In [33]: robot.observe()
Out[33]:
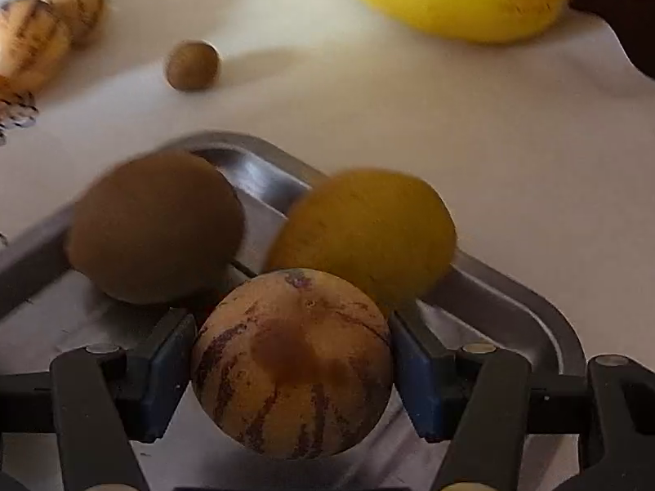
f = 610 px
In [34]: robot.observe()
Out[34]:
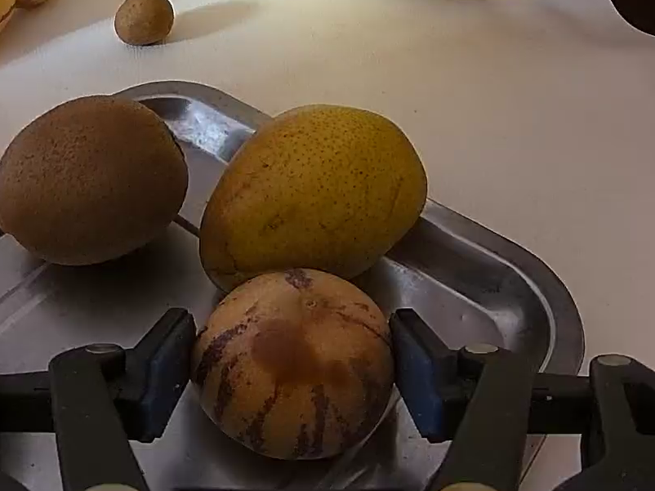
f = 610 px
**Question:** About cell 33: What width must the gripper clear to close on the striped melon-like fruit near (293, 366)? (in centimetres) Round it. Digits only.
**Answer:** 4

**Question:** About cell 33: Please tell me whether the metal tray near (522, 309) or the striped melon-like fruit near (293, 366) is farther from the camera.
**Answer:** metal tray

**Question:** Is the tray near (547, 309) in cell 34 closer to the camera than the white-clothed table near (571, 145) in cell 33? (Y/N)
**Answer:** Y

